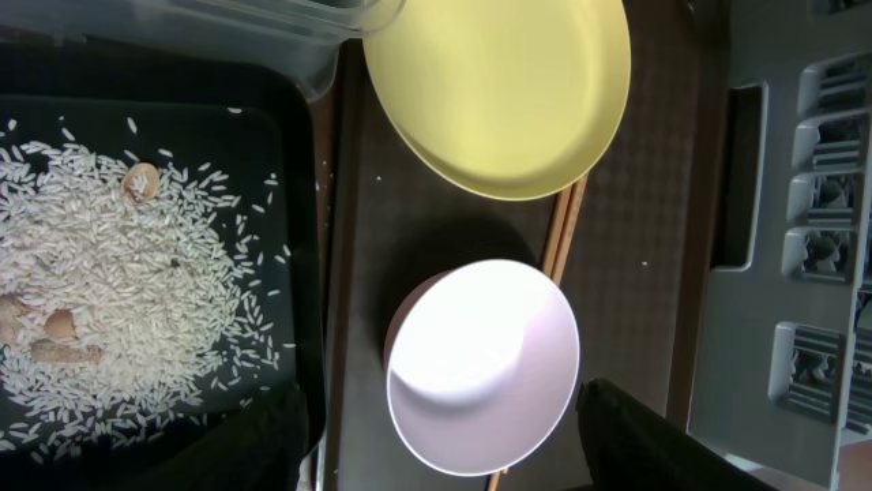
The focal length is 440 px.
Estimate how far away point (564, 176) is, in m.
0.288
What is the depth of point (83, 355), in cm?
20.1
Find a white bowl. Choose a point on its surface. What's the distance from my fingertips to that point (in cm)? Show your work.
Where the fingertips would meet: pixel (435, 403), depth ≈ 9.5 cm
White bowl: pixel (483, 352), depth ≈ 28.5 cm
Forward = object depth - fingertip depth = 28.5 - 9.5 = 19.0 cm
Right of the fingertips ≈ 2.9 cm
Down from the fingertips ≈ 3.5 cm
Straight-line distance = √(forward² + right² + down²) = √(19.0² + 2.9² + 3.5²) = 19.5 cm
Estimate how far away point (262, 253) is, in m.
0.232
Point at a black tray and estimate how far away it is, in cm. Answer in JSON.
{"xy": [79, 83], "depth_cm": 18.8}
